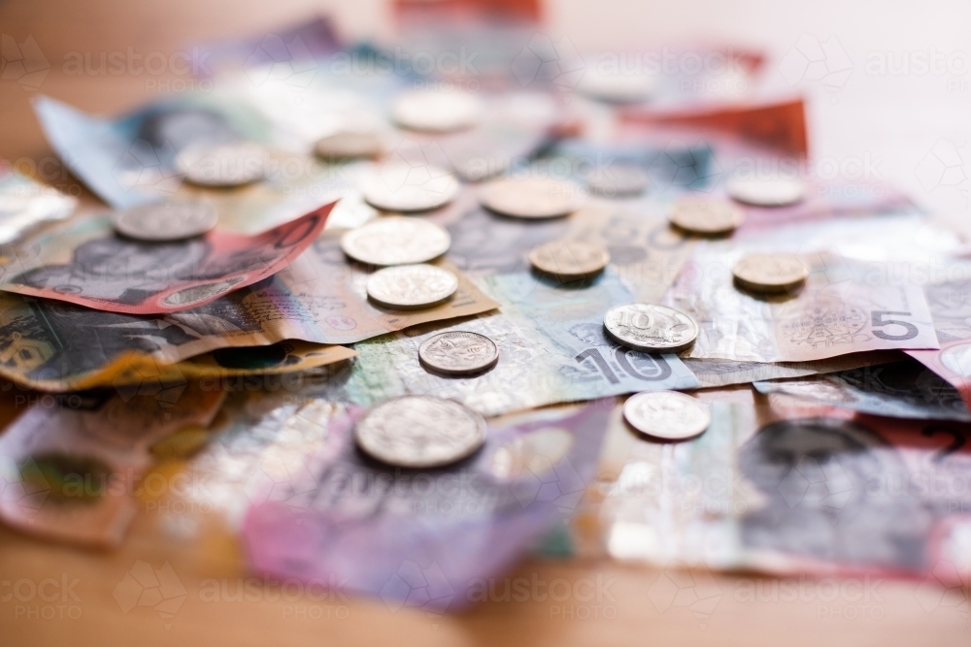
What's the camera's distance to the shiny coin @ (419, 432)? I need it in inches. Estimated at 11.5 inches.
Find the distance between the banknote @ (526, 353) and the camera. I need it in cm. Its depth is about 32.1 centimeters.
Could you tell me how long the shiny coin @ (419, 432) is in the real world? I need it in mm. 29 millimeters, roughly.
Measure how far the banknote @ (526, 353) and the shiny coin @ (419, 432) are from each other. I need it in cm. The distance is about 4.2 centimeters.
